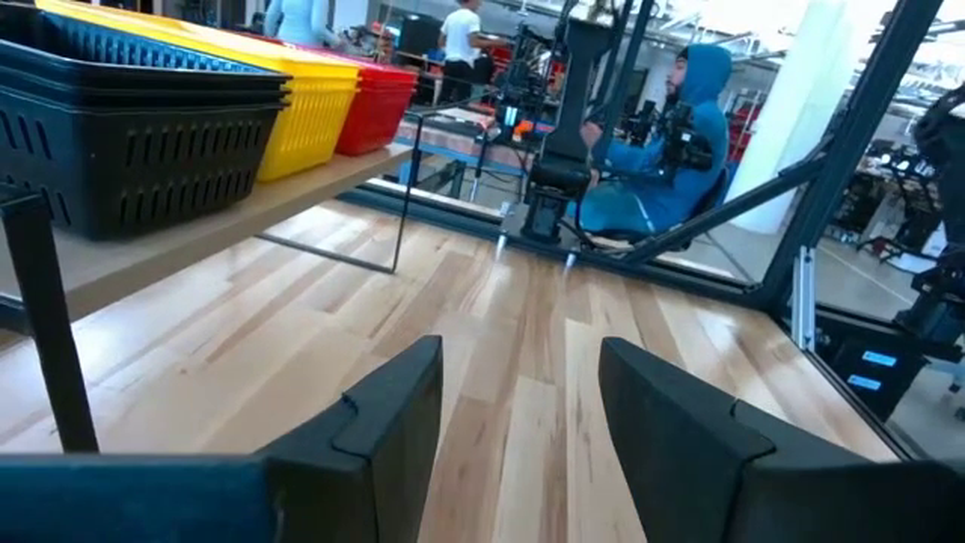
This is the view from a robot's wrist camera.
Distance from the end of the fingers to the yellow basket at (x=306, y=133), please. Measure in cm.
26.3 centimeters
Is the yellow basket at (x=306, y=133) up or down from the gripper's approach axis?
up
